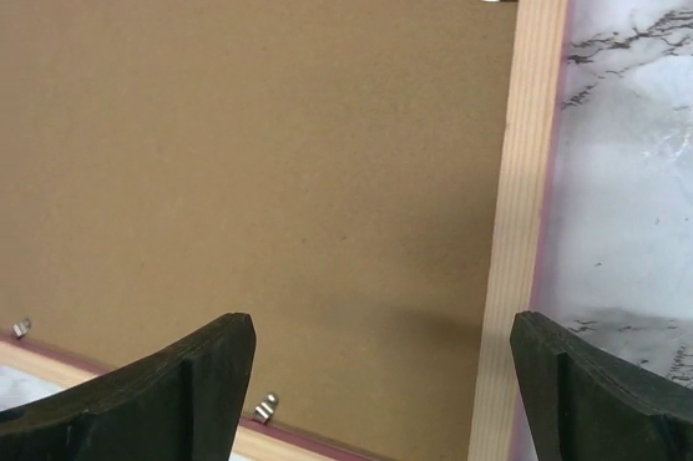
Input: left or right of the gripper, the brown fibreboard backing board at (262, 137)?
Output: Left
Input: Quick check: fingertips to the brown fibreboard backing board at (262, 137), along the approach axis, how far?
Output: 0.098 m
